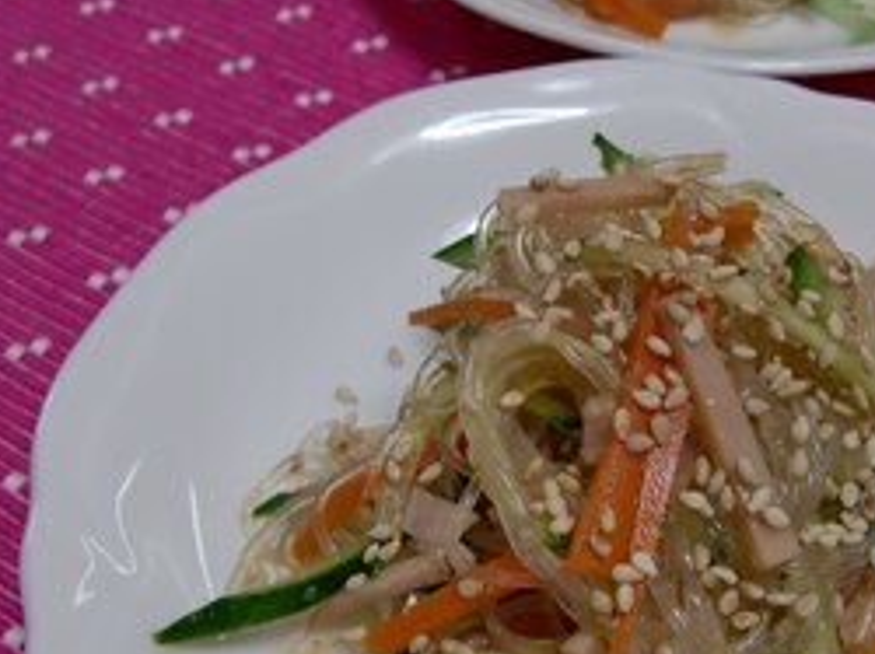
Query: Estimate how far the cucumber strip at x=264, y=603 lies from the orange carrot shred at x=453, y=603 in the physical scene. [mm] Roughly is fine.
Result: 31 millimetres
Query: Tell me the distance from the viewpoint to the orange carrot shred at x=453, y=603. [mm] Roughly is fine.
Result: 323 millimetres
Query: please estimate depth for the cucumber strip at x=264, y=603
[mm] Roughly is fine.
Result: 324 millimetres
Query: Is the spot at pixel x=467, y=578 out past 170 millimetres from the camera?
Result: yes
